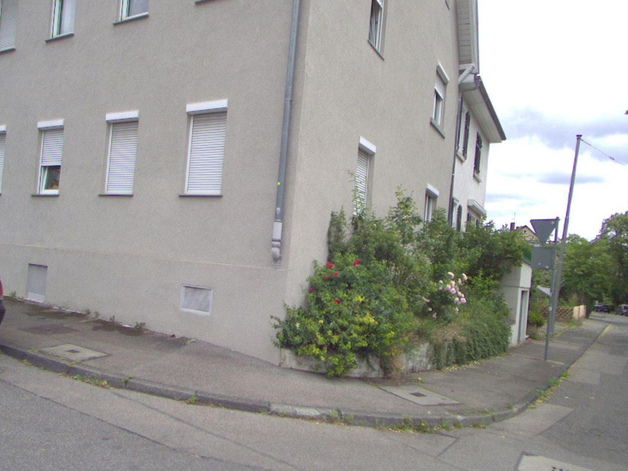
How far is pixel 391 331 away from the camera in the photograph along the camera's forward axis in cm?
689

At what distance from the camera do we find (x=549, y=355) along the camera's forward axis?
13518 mm

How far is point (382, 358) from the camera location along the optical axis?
23.9 feet

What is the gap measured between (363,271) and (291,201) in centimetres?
153

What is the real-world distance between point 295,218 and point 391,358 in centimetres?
235

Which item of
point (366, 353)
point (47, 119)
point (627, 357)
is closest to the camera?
point (366, 353)

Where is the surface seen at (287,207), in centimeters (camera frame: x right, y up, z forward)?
(-37, 36, 676)

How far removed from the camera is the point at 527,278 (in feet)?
58.2

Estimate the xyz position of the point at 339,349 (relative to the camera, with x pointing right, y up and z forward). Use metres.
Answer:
(0.33, -1.49, 6.67)

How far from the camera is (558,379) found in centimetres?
1000

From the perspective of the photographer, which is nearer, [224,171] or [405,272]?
[224,171]

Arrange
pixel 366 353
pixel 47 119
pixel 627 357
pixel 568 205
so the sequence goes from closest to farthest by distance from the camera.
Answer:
pixel 366 353
pixel 47 119
pixel 627 357
pixel 568 205

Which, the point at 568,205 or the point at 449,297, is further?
the point at 568,205

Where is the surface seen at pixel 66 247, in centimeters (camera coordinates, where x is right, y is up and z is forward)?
(-459, -20, 883)

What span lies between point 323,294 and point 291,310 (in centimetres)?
62

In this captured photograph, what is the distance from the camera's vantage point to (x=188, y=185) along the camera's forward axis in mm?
7770

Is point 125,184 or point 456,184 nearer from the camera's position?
point 125,184

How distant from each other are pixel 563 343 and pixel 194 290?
654 inches

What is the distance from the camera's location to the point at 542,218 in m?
14.2

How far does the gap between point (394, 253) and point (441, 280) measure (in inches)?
89.4

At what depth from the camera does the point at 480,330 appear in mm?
11603

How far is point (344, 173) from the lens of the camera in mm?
8085

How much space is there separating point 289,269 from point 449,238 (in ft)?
16.7
